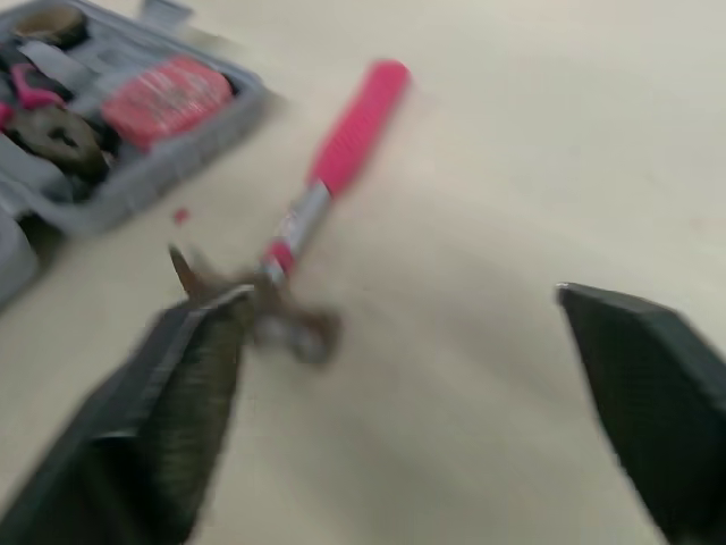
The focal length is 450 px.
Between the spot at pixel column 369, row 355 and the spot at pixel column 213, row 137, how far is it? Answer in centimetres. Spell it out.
fourteen centimetres
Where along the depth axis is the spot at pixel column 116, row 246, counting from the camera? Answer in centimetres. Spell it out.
nineteen centimetres
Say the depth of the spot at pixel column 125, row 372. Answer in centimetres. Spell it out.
six centimetres
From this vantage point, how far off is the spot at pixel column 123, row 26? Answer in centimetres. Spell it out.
thirty centimetres
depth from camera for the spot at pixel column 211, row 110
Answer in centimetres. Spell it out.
twenty-three centimetres
